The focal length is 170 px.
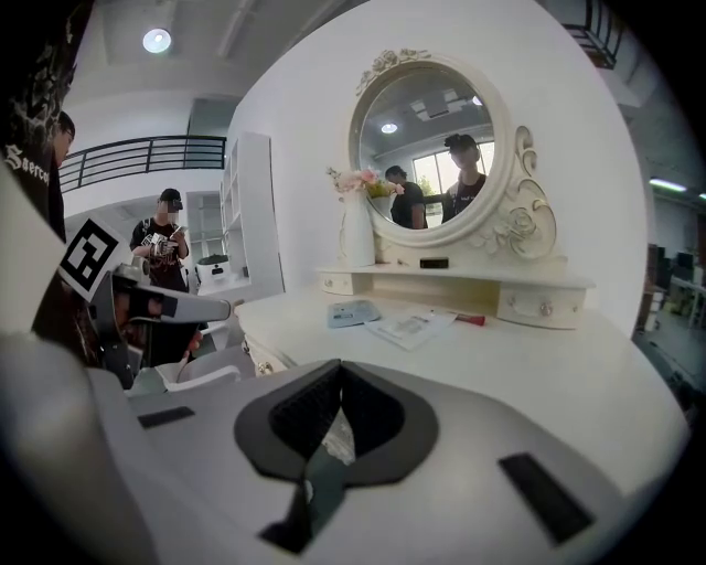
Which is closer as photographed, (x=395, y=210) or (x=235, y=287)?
(x=395, y=210)

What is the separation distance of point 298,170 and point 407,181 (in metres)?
0.64

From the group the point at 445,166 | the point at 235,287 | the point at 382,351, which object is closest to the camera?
the point at 382,351

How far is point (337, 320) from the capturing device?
34.7 cm

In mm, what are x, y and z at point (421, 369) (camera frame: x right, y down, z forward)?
(93, 109, 186)

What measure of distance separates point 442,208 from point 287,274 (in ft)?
3.35

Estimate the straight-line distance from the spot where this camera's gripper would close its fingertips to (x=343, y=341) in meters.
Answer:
0.17

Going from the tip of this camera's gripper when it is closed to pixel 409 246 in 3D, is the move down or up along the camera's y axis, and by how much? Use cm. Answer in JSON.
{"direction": "up", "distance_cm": 15.6}

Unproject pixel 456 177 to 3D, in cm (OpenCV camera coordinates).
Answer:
(28.1, -27.5, 34.8)

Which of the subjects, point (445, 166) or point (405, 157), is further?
point (405, 157)

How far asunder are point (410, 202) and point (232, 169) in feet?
4.64

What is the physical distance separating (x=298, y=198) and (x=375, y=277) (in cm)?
64.1

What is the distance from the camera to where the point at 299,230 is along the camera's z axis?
35.11 inches

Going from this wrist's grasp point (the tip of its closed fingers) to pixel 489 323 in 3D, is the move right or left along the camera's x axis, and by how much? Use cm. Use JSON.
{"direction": "right", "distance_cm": 26.2}

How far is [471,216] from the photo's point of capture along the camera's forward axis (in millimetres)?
327

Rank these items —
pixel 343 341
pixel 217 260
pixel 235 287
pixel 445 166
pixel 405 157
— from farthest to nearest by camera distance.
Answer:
pixel 217 260 → pixel 235 287 → pixel 405 157 → pixel 445 166 → pixel 343 341

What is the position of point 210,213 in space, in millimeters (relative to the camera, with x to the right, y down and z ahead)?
(-2675, -1335, 2536)

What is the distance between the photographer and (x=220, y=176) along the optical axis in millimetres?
2447

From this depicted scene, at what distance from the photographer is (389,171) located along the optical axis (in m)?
0.48

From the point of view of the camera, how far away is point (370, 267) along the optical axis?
1.551ft

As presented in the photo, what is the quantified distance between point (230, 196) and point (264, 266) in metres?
0.90

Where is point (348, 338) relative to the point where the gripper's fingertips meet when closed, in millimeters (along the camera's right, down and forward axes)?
(6, 44, 174)

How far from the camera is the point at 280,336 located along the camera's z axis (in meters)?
0.31

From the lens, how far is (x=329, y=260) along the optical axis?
29.46 inches

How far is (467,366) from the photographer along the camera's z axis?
171mm

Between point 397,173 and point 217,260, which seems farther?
point 217,260

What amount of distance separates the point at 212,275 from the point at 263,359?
2380 mm
